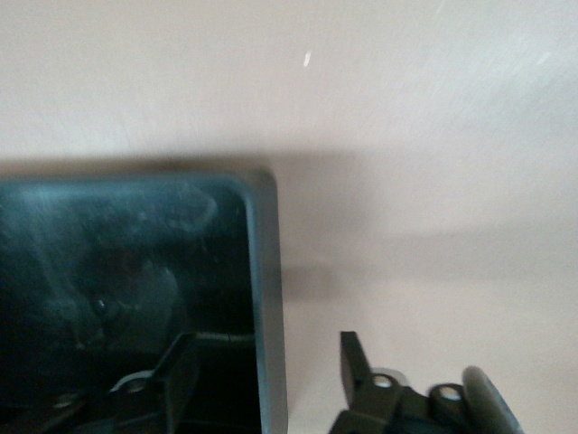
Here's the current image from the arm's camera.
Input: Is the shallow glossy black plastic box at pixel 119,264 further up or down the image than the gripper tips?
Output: up
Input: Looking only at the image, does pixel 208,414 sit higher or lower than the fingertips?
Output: lower
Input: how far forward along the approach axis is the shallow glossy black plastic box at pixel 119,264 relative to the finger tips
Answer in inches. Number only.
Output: 3.9
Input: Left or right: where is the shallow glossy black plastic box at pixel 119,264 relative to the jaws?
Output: left
